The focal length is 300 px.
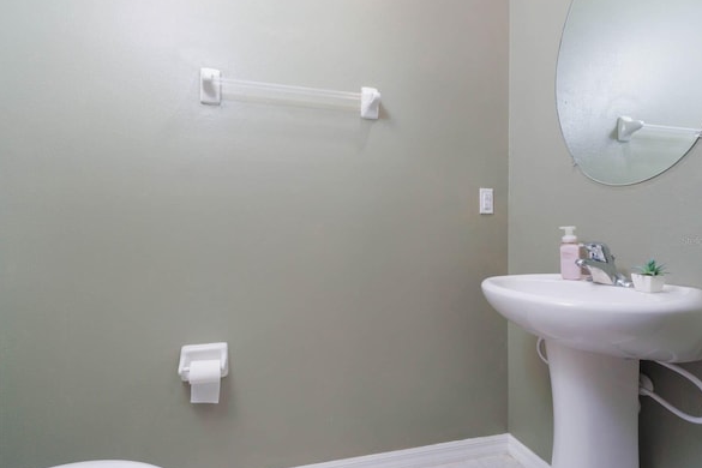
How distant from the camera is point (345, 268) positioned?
117 cm

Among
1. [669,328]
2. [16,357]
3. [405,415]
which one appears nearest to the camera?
[669,328]

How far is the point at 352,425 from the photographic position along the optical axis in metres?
1.16

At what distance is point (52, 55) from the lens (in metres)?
0.94

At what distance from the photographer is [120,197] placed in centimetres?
98

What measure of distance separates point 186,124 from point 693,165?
1439 millimetres

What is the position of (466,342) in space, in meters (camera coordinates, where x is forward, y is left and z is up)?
(1.28, -0.48, -0.46)

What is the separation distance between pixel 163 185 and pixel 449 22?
4.20 ft

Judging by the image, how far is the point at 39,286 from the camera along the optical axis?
3.03 ft

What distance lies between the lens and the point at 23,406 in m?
0.91

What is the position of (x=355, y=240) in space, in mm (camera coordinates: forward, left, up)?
(1178, -17, -27)

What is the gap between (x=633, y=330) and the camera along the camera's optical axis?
607mm

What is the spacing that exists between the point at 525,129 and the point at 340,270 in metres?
0.95

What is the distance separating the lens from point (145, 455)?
98cm

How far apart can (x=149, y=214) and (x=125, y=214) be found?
7cm

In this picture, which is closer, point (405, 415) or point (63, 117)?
point (63, 117)

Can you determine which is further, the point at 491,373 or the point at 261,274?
the point at 491,373

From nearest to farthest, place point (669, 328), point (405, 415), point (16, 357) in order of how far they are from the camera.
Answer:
point (669, 328)
point (16, 357)
point (405, 415)

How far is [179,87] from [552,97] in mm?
1330

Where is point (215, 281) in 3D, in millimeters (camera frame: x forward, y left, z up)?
(1047, 475, -167)

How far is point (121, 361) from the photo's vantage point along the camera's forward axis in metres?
0.97

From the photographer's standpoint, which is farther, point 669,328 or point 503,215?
point 503,215

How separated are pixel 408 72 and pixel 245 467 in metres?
1.61
